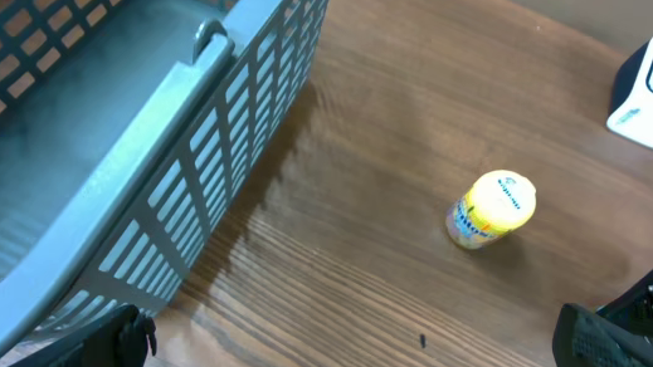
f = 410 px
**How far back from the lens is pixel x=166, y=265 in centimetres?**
28.5

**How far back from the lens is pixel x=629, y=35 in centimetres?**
59.7

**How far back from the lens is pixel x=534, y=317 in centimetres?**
41.6

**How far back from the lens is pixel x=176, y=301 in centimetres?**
39.0

